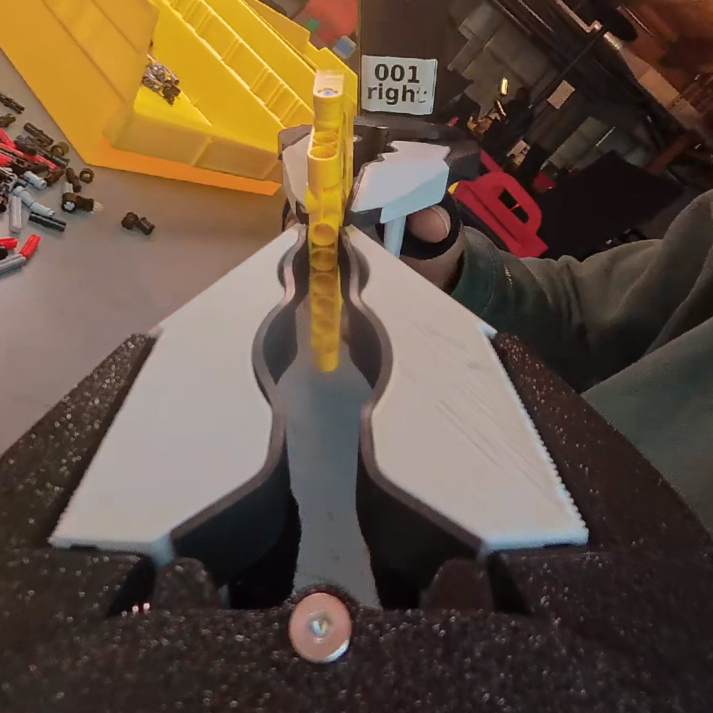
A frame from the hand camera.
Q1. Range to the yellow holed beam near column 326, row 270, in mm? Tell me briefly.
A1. It's 138 mm away.

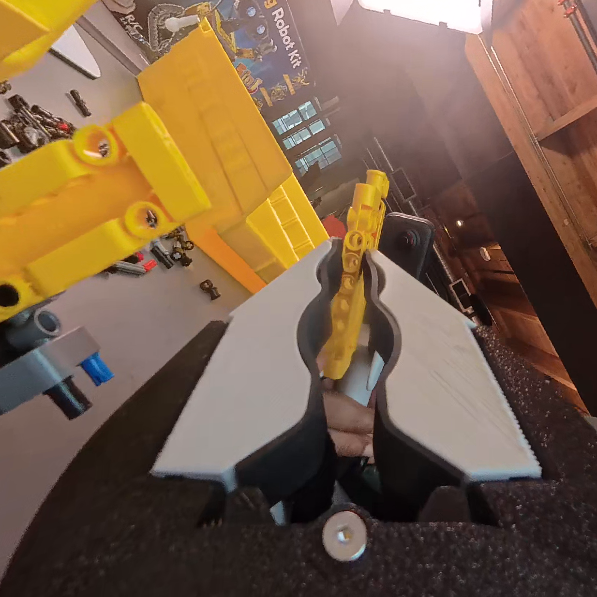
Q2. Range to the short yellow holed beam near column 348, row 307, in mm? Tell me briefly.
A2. It's 140 mm away.

